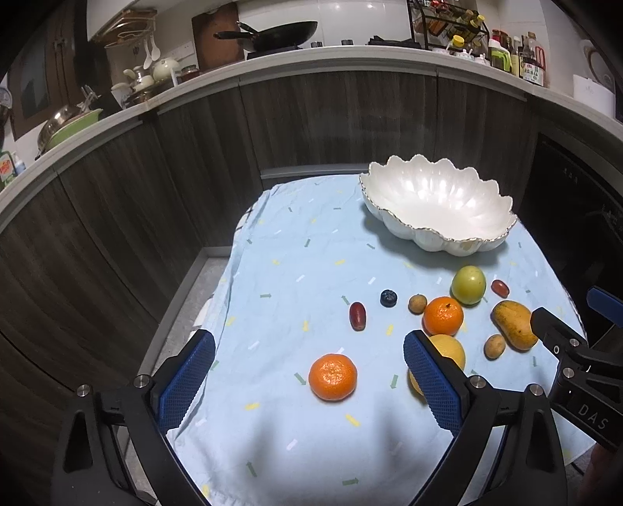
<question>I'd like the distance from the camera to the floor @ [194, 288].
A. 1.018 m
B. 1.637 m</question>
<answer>A.</answer>
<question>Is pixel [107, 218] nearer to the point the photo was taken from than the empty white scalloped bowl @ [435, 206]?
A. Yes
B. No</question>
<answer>B.</answer>
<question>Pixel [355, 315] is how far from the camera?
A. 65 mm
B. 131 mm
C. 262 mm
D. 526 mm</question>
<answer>C.</answer>
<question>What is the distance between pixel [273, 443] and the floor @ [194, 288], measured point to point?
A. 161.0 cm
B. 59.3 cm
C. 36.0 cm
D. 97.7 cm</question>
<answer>D.</answer>
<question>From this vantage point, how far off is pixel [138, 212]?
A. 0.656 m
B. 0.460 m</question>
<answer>A.</answer>
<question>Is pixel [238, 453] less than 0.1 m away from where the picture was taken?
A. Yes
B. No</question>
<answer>B.</answer>
